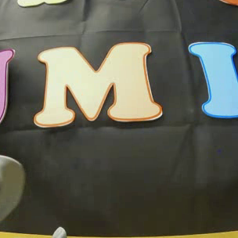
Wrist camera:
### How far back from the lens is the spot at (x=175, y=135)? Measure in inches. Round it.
around 27 in

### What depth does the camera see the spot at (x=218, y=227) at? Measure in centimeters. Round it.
around 59 cm

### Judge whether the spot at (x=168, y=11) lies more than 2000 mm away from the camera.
nope

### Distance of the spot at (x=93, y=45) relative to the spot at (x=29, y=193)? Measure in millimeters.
around 563 mm

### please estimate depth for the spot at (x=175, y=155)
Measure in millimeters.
around 663 mm

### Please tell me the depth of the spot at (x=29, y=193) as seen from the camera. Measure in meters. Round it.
around 0.68 m

